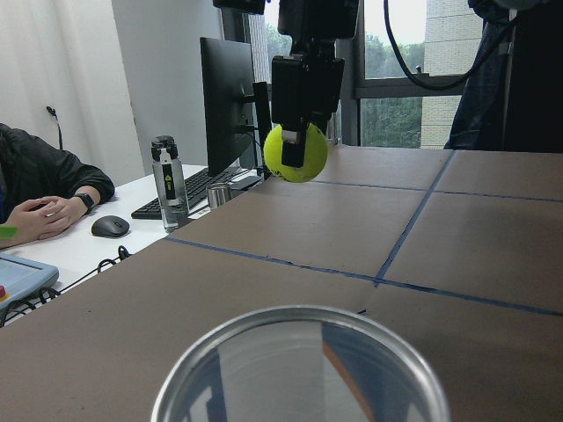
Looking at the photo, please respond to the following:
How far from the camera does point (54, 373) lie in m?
0.433

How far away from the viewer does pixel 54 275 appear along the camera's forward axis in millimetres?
814

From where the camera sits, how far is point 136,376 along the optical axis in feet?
1.376

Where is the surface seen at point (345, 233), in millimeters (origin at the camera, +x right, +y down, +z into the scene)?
(111, 35, 716)

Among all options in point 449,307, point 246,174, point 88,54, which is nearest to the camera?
point 449,307

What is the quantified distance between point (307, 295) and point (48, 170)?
114.4 centimetres

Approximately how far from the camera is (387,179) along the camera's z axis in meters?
0.990

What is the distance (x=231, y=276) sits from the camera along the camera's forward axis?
23.71 inches

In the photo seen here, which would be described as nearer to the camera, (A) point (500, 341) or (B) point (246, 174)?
(A) point (500, 341)

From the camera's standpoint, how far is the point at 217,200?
960 mm

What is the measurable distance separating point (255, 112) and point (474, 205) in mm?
687

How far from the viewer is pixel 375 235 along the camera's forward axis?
69.8 cm

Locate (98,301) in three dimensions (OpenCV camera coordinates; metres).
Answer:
(-0.254, 0.121, 0.564)

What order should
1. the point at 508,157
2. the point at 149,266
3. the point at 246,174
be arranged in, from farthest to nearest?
the point at 246,174 > the point at 508,157 > the point at 149,266

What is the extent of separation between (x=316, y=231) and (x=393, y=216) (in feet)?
0.509

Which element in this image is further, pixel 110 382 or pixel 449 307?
pixel 449 307

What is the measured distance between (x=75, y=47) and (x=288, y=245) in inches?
85.58

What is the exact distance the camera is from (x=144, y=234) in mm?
1036

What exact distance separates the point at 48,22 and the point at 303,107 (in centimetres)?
249.4

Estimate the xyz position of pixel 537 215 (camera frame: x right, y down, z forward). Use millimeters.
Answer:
(450, 4, 719)

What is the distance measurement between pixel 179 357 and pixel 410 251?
37.3cm

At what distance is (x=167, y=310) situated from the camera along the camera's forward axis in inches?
20.87

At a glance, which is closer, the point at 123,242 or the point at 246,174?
the point at 123,242
